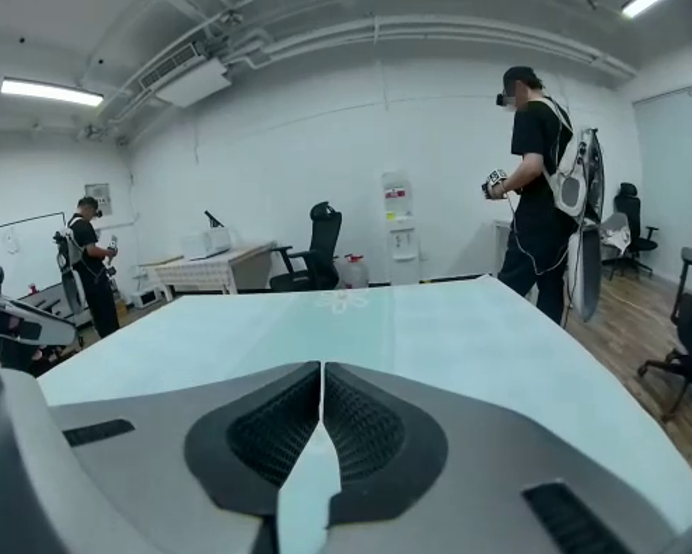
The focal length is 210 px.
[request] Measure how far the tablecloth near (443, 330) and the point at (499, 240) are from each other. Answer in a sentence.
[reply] distance from the tablecloth near (443, 330) to the point at (499, 240) is roughly 233cm
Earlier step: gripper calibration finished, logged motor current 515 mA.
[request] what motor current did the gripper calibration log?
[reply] 515 mA
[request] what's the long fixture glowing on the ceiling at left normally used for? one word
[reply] lighting
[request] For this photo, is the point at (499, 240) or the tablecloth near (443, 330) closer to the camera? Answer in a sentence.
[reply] Comparing the point at (499, 240) with the tablecloth near (443, 330), the nearer to the camera is the tablecloth near (443, 330).
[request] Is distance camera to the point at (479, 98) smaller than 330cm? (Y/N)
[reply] Y
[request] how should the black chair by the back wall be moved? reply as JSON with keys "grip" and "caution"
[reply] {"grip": "hold the backrest or an armrest", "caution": "push slowly and keep clear of the nearby table"}
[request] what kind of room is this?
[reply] office or lab space
